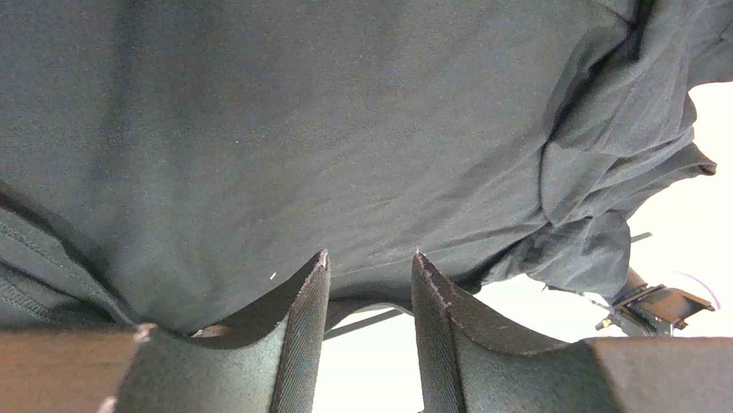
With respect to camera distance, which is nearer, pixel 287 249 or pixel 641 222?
pixel 287 249

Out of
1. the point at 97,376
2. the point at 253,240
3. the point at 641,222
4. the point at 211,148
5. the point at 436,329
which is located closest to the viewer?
the point at 97,376

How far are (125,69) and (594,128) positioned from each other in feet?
0.957

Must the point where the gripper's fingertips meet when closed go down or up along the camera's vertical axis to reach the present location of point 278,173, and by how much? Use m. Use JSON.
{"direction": "up", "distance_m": 0.040}

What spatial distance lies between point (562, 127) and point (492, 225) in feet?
0.378

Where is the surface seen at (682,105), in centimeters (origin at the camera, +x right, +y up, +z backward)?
(27.2, 9.1, -32.2)

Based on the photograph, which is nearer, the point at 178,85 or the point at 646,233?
the point at 178,85

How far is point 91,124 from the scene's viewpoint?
0.153 m

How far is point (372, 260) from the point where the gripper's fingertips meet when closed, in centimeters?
17.0

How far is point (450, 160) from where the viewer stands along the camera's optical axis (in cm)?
26.2

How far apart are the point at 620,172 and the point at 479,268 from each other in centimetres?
17.1

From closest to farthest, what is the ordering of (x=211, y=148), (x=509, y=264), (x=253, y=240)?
1. (x=211, y=148)
2. (x=253, y=240)
3. (x=509, y=264)

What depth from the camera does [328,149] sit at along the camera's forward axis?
8.36 inches

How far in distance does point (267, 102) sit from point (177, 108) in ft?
0.127

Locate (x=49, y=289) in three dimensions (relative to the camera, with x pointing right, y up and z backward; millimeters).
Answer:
(-179, -44, -204)

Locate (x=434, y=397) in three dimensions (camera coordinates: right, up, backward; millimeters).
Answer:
(15, -45, -89)

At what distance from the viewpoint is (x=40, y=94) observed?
0.454 ft

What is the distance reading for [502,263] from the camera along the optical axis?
43.3 centimetres

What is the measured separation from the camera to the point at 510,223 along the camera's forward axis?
370 mm

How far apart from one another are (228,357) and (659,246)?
820mm

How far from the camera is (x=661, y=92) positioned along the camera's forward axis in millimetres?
280

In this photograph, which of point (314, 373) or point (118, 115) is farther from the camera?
point (118, 115)

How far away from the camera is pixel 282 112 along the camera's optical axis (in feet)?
0.602

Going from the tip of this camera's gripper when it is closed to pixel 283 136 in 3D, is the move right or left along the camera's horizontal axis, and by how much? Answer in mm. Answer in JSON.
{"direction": "left", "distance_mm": 45}

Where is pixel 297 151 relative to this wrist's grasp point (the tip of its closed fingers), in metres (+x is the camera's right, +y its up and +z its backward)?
(-0.040, 0.051, -0.055)

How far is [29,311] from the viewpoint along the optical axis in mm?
207

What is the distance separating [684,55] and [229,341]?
1.186ft
